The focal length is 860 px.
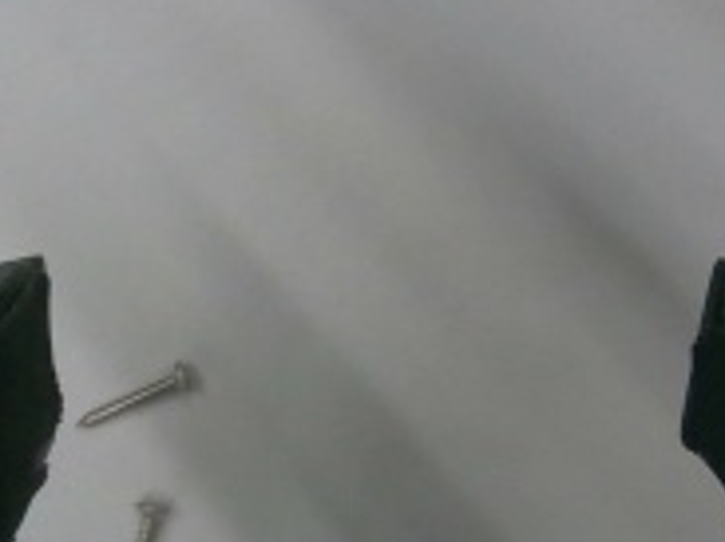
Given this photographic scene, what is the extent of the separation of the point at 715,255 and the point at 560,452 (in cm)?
5.5

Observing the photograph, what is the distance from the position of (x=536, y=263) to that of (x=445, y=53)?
5.3cm

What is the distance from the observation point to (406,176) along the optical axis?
0.629 ft

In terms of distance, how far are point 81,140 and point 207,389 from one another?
63mm

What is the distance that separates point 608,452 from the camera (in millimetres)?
180

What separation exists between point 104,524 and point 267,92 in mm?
99

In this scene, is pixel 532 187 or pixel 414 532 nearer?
pixel 414 532

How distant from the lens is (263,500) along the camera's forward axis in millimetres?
172

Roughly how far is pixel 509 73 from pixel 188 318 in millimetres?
92

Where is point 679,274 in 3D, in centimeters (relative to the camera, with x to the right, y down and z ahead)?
(6.7, 0.1, 19.1)

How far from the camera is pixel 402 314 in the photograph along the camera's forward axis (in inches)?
7.25

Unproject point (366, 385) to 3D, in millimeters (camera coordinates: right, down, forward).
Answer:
(0, 24, 180)

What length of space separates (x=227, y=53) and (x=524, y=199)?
7.5cm

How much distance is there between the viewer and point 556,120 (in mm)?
198

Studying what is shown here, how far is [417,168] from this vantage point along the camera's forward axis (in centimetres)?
19.3

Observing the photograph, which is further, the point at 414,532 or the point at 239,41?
the point at 239,41

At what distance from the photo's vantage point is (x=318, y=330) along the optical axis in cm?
18.2

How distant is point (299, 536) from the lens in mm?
171

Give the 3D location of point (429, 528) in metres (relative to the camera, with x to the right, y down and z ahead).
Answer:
(0.013, 0.051, 0.173)

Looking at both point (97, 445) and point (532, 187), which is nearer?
point (97, 445)

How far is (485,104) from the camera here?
19.8cm
